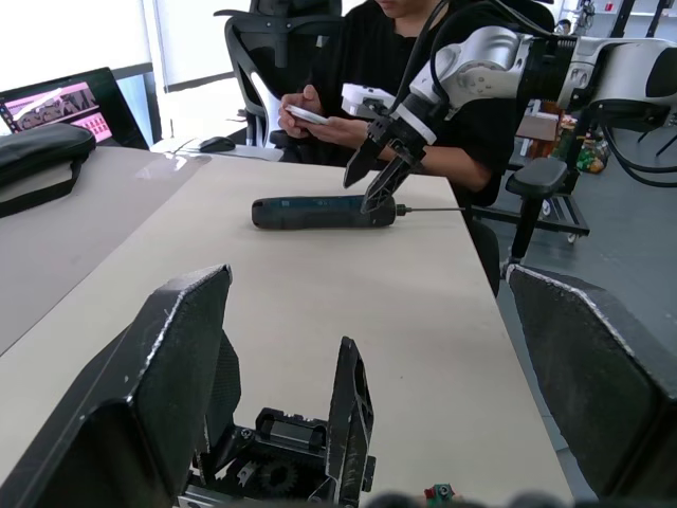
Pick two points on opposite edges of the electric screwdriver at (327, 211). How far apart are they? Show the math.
True span: about 27.0 cm
Endpoints: (252, 213), (459, 209)
Span in the image = sqrt((459 - 252)^2 + (213 - 209)^2) = 207 px
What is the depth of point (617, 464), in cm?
6.5
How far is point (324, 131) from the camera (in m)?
0.843
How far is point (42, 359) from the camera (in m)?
0.305
